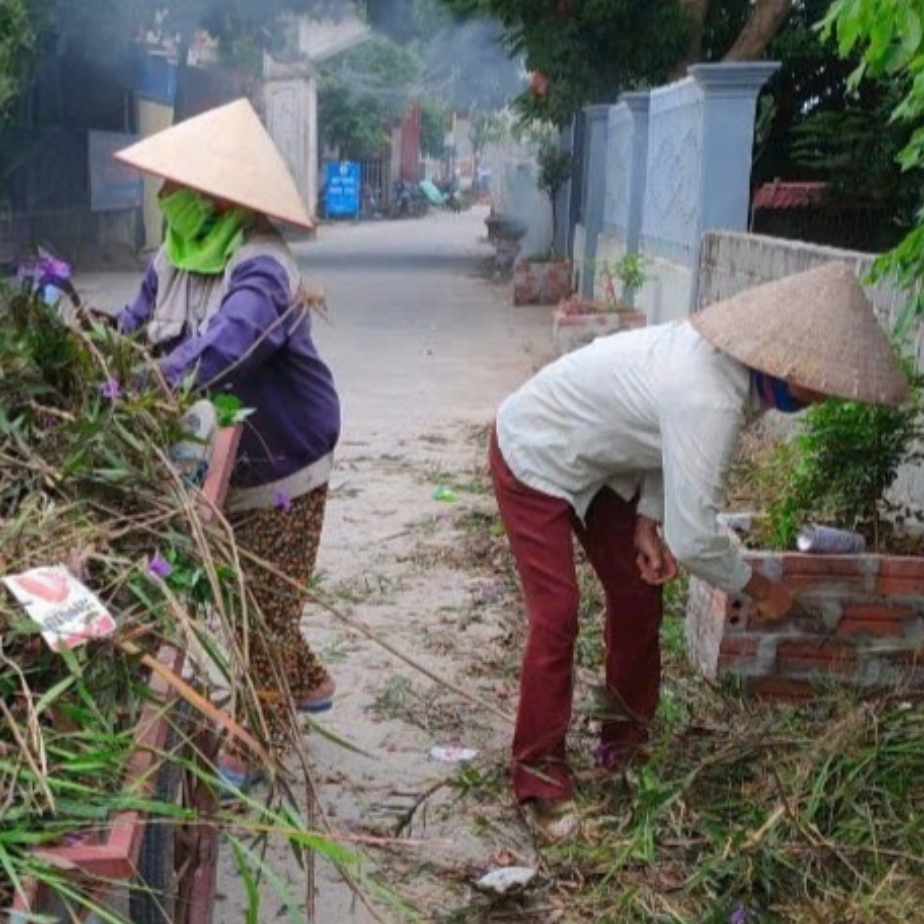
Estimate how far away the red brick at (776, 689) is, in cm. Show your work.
Edge pixels: (744, 687), (818, 689)
Actual span ~ 20.8 cm
Apparent span = sqrt((818 - 744)**2 + (689 - 687)**2) = 74 px
Focal length ~ 1430 px
Distance = focal length * actual span / apparent span = 1430 * 20.8 / 74 = 401.9 cm
